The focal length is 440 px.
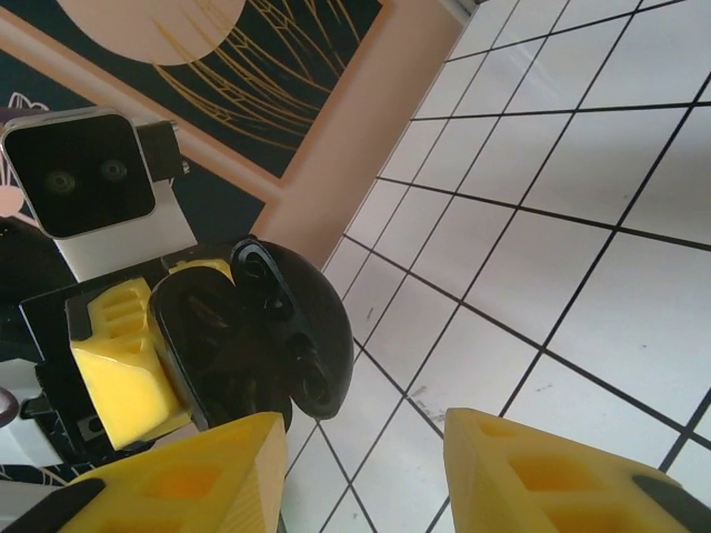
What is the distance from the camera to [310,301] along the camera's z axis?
0.109 metres

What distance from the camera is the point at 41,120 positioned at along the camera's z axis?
149mm

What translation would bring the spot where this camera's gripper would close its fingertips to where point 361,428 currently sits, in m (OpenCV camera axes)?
(0.004, 0.121, 0.342)

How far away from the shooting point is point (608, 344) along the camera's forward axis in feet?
0.911

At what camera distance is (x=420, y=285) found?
0.463 metres

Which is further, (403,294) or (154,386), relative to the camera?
(403,294)

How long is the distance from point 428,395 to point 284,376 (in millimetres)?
294

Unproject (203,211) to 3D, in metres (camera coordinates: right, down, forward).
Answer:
(-0.226, -0.089, 0.654)

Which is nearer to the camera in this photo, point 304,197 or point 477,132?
point 477,132

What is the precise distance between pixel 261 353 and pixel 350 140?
0.634 m

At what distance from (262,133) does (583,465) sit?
0.656 meters

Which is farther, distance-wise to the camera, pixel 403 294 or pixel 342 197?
pixel 342 197

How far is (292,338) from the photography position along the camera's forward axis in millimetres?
110

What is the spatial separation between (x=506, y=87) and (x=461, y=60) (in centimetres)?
14.9

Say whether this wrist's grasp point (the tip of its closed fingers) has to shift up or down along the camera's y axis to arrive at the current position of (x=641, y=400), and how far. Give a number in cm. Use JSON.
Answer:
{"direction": "down", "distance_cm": 3.9}

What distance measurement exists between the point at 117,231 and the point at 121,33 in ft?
1.708

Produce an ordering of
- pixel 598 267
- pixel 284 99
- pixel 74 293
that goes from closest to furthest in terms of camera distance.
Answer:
pixel 74 293, pixel 598 267, pixel 284 99

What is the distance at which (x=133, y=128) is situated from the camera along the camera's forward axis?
164mm

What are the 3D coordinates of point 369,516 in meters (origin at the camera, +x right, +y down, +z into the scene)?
(0.012, 0.211, 0.375)

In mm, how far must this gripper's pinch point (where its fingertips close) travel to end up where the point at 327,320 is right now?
29

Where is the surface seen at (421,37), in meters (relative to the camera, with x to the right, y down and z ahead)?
(0.106, -0.375, 0.698)

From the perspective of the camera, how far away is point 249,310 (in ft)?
0.369

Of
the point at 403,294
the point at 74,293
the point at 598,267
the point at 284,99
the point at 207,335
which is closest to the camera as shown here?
the point at 207,335

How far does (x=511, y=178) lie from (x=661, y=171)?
137 millimetres

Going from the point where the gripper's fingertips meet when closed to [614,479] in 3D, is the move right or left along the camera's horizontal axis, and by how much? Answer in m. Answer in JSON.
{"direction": "right", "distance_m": 0.035}

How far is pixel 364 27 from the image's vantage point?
664 mm

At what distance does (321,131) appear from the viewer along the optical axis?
683 millimetres
